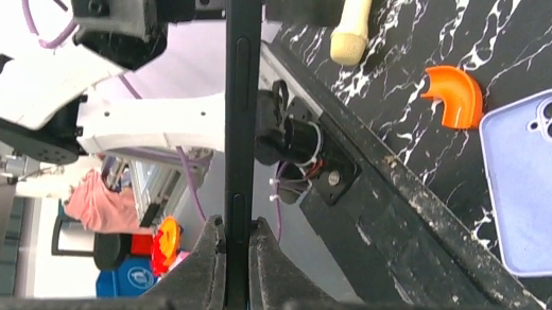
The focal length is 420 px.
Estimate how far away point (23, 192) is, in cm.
140.0
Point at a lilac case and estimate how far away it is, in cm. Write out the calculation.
Pixel: (533, 165)
Edges: (527, 98), (545, 275)
Size in pixels = √((545 − 527)² + (275 − 98)²) = 178 px
Actual size ≈ 15.3 cm
Distance from the camera = focal length × actual size ÷ size in pixels = 420 × 15.3 ÷ 178 = 36.1 cm
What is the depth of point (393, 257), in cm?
46.4
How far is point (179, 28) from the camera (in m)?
0.76
